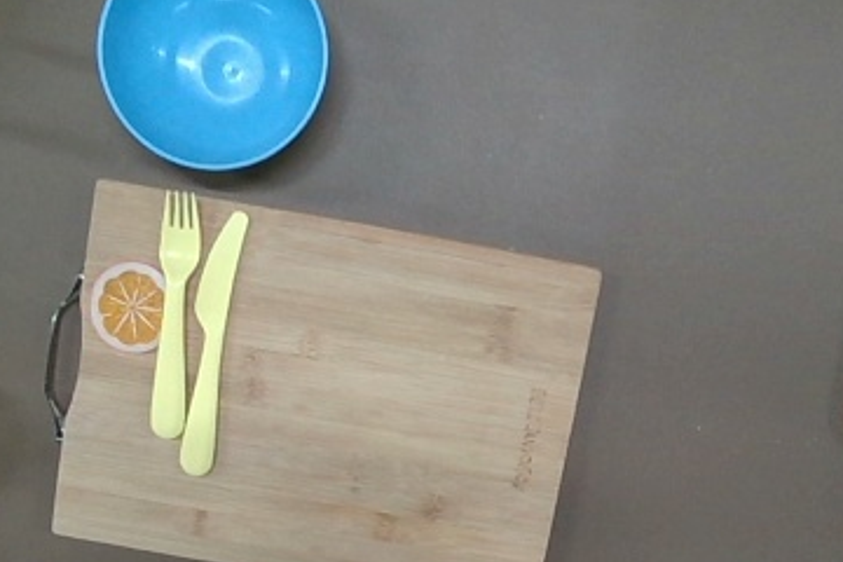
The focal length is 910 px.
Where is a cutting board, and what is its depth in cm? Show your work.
Location: (401, 380)
Edge pixels: (81, 357), (567, 443)
Size in pixels = sqrt((567 - 81)^2 + (443 - 357)^2) = 494 px
True size: about 32.3 cm
Depth = focal length * true size / size in pixels = 910 * 32.3 / 494 = 59.5 cm
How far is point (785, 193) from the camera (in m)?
0.597
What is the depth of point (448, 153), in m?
0.591
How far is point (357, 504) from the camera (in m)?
0.605
